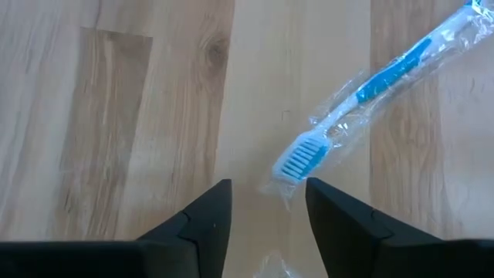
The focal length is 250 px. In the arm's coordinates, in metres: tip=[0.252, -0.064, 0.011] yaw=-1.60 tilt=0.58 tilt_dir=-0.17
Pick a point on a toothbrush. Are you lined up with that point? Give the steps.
Toothbrush: at (301, 158)
Where the gripper would land: (263, 187)
Offset right in the image ≈ 0.020 m
Offset up in the image ≈ 0.015 m
Image right, in the arm's axes = (cos(yaw), sin(yaw)) = (cos(-1.60), sin(-1.60)) = (-0.029, -1.000)
Image up, in the arm's axes = (-sin(yaw), cos(yaw)) = (1.000, -0.029)
Move = offset right · image right + offset up · image up = 0.020 · (-0.029, -1.000) + 0.015 · (1.000, -0.029) = (0.014, -0.020) m
Goal = tip + move = (0.252, -0.064) + (0.014, -0.020) = (0.266, -0.084) m
Length of the move = √(0.014² + (-0.020)²) = 0.024 m
Lined up (within 0.02 m)? 0.024 ≥ 0.02, so no
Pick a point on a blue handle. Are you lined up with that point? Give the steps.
Blue handle: at (384, 79)
Where the gripper would land: (263, 187)
Offset right in the image ≈ 0.075 m
Offset up in the image ≈ 0.064 m
Image right, in the arm's axes = (cos(yaw), sin(yaw)) = (cos(-1.60), sin(-1.60)) = (-0.029, -1.000)
Image up, in the arm's axes = (-sin(yaw), cos(yaw)) = (1.000, -0.029)
Move = offset right · image right + offset up · image up = 0.075 · (-0.029, -1.000) + 0.064 · (1.000, -0.029) = (0.062, -0.077) m
Goal = tip + move = (0.252, -0.064) + (0.062, -0.077) = (0.314, -0.141) m
Length of the move = √(0.062² + (-0.077)²) = 0.099 m
Lined up (within 0.02 m)? 0.099 ≥ 0.02, so no
